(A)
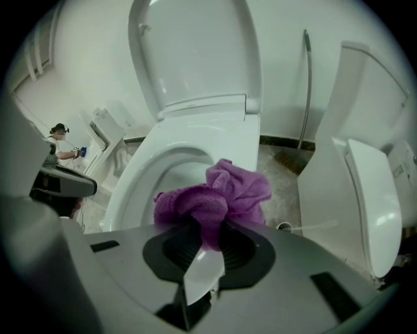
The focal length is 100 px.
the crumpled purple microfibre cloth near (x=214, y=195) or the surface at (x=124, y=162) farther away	The surface at (x=124, y=162)
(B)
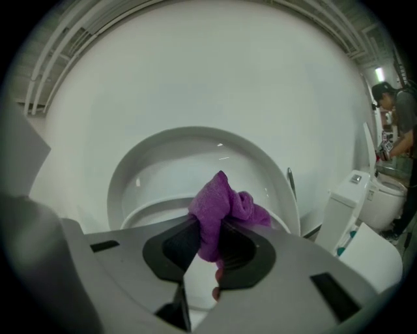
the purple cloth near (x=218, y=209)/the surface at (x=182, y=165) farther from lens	The surface at (x=182, y=165)
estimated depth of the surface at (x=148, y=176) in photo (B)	6 inches
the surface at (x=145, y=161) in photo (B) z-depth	6 inches
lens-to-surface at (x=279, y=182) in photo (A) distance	23 inches
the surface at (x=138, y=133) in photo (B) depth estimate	17 inches
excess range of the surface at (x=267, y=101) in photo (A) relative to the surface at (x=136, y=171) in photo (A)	9 inches
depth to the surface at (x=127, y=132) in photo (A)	50 inches
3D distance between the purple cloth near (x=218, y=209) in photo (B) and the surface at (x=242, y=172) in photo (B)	4 inches
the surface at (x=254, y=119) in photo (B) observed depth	16 inches
